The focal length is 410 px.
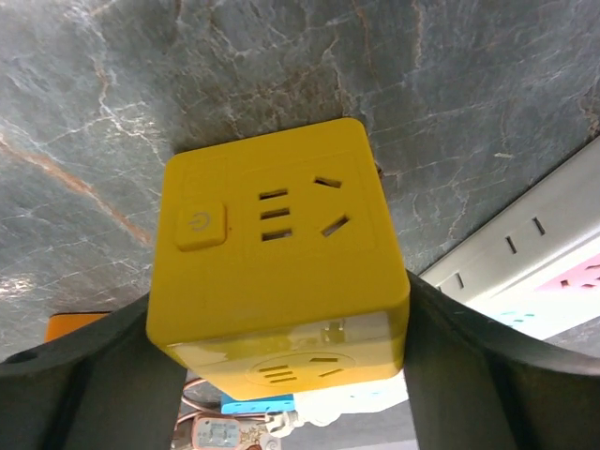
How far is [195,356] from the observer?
0.316 feet

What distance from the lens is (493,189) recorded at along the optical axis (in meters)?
0.153

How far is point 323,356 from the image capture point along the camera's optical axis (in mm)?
105

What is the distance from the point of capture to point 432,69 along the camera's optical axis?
0.107 m

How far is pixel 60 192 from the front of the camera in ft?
0.423

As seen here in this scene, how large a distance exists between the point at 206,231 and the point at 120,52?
0.151 ft

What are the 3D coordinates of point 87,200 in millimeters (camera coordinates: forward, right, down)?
(133, -70, -8)

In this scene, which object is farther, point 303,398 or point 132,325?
point 303,398

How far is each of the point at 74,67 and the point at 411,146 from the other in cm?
9.6

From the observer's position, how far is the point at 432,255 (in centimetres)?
19.0

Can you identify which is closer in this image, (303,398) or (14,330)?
(14,330)

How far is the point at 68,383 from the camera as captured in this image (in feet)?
0.211

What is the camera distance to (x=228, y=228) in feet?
0.333

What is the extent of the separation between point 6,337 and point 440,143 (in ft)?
0.764

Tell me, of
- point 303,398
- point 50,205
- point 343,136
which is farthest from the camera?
point 303,398

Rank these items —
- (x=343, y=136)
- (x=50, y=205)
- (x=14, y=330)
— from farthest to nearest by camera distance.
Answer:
(x=14, y=330)
(x=50, y=205)
(x=343, y=136)

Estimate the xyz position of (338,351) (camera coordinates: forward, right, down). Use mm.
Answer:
(103, 10, 32)

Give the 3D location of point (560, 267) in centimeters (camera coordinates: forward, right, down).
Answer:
(14.4, 9.3, 1.5)

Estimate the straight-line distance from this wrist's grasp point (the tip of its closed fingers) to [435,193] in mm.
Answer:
61

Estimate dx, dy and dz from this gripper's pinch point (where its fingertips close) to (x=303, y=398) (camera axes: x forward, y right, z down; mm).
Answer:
(122, 5, 98)

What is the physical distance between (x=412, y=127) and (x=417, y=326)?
5.9 centimetres

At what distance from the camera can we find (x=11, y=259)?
0.156 m

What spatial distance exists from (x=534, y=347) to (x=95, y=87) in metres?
0.116

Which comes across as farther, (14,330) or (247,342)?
(14,330)

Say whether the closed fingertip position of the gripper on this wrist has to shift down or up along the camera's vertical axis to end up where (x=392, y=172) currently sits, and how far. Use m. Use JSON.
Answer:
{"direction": "up", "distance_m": 0.037}

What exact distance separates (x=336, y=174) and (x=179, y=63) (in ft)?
0.155

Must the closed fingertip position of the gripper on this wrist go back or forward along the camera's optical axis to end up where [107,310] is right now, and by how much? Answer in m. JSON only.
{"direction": "forward", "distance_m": 0.051}
